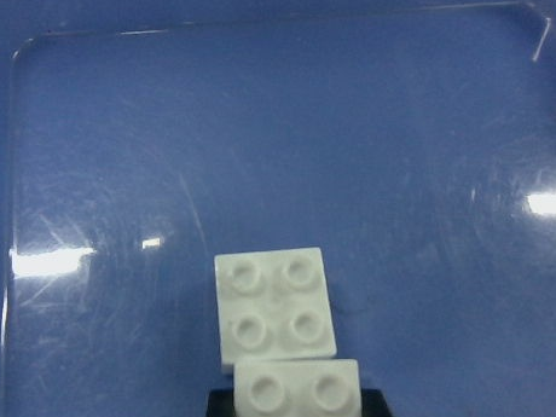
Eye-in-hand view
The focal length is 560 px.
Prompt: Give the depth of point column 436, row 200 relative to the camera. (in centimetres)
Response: Approx. 20.2 cm.

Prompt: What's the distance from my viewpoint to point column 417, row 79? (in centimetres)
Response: Approx. 22.4 cm.

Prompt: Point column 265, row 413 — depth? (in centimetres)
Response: Approx. 13.9 cm.

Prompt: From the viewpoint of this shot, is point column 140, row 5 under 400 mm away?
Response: Yes.

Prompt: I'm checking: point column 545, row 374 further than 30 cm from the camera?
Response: No.

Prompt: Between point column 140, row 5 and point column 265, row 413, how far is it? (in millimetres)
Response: Approx. 159 mm.

